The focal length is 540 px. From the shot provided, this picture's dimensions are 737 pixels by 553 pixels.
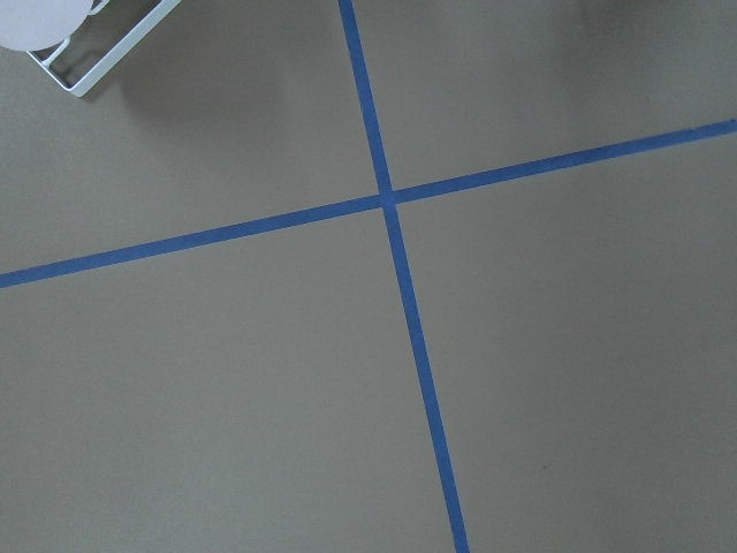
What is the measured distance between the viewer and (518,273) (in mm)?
400

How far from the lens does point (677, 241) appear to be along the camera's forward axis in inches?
15.76

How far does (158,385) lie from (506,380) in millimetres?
260

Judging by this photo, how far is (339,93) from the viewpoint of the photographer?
0.397m

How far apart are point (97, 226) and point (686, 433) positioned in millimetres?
468

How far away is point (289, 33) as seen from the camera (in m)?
0.396

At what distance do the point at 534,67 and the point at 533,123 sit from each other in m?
0.042

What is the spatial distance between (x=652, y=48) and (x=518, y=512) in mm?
361

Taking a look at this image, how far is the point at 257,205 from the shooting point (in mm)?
398

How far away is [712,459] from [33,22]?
0.540 m

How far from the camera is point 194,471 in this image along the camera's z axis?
0.401 m

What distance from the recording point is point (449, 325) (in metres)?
0.400

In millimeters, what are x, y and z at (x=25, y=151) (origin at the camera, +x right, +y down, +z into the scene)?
(-255, -95, 396)

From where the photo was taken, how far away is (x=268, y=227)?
1.307 feet

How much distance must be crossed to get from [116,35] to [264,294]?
219 mm

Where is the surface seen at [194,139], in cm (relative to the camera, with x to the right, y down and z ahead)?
(-13.0, -10.3, 39.7)

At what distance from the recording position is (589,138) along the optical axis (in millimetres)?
398

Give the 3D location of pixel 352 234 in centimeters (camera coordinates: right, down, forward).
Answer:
(-1.2, -3.4, 39.9)
